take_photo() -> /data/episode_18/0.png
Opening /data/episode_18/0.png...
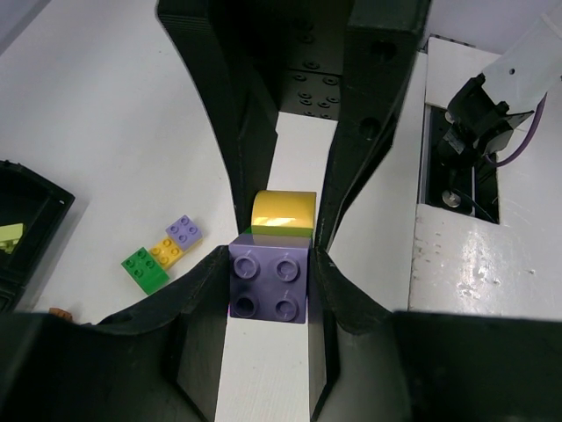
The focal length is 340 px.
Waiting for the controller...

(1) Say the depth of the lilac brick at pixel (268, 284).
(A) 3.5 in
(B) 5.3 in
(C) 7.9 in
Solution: B
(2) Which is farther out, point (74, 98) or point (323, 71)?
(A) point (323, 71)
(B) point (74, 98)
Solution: B
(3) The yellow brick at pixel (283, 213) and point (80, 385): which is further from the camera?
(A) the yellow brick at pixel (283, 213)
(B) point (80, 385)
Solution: A
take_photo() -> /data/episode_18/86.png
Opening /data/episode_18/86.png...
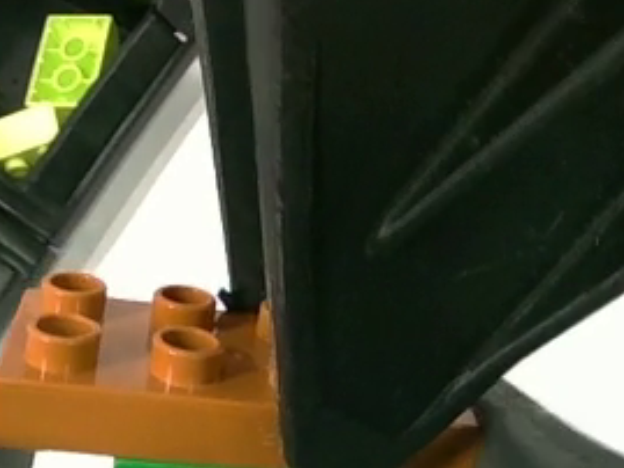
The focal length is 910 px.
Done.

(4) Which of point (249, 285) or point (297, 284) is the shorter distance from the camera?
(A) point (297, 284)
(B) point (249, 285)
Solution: A
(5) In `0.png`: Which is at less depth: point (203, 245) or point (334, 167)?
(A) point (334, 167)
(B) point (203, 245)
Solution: A
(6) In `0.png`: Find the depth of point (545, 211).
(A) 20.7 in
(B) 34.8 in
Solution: A
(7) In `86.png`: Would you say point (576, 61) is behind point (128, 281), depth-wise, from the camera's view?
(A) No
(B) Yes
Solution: A
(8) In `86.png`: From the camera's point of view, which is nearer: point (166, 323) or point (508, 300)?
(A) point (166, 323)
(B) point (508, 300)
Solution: B
